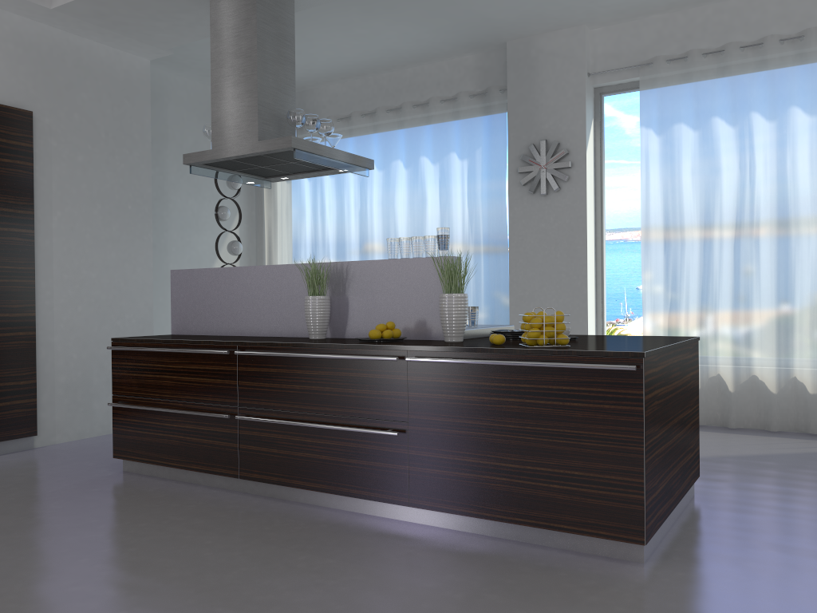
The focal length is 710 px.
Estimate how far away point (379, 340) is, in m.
3.717
